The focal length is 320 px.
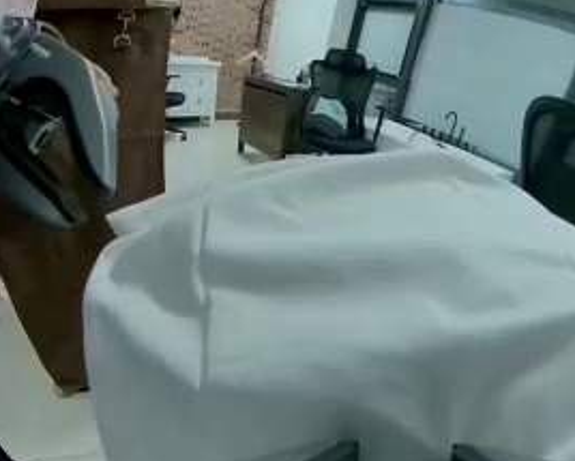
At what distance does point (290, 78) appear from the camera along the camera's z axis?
4.04 metres

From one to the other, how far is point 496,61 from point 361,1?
1836 millimetres

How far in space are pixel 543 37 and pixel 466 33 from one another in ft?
2.37

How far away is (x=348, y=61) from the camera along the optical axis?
244.0 centimetres

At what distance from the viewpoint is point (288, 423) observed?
117 millimetres

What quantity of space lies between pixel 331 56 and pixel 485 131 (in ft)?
4.77

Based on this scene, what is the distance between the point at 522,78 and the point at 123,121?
9.290ft

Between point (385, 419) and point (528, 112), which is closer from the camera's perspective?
point (385, 419)

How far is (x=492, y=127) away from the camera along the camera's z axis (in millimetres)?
2413

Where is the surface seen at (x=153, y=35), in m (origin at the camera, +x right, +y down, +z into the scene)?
(-0.282, -0.380, 0.630)

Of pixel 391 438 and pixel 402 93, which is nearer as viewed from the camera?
pixel 391 438

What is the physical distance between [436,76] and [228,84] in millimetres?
2616

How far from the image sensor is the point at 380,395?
10.8cm

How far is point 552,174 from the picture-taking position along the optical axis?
58.1 centimetres

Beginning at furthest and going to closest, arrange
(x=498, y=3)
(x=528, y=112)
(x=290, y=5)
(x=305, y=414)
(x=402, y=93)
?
(x=290, y=5) > (x=402, y=93) > (x=498, y=3) > (x=528, y=112) > (x=305, y=414)

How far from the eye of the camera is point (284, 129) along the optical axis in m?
2.64

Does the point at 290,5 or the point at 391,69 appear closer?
the point at 391,69

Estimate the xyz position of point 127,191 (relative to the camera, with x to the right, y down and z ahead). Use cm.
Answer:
(-35.2, -8.9, 73.8)

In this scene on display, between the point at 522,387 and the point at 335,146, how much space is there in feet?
7.31

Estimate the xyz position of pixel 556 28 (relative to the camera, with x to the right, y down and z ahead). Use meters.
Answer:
(1.928, -1.754, 1.816)

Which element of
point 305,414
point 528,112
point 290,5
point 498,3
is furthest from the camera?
point 290,5

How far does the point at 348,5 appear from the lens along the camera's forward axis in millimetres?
3365

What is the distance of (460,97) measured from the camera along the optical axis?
103.45 inches
